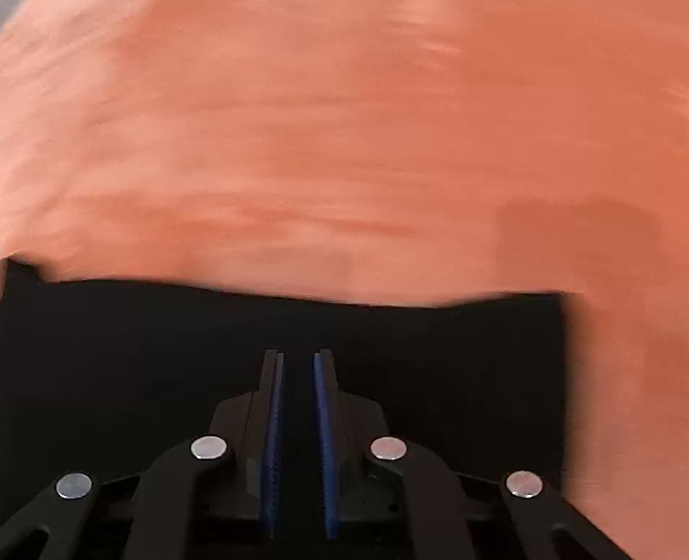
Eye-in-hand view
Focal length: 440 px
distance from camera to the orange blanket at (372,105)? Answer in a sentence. That's 25.5 centimeters.
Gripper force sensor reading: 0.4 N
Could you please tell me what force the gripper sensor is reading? The gripper force sensor is reading 0.4 N.
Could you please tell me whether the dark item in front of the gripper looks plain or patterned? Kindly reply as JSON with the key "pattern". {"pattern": "plain"}
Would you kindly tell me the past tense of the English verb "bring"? Brought
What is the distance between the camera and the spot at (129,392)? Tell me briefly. 17.9 centimeters, roughly.
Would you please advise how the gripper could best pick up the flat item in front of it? Pinch an edge and lift gently.
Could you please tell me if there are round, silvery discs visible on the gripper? Yes, there are.
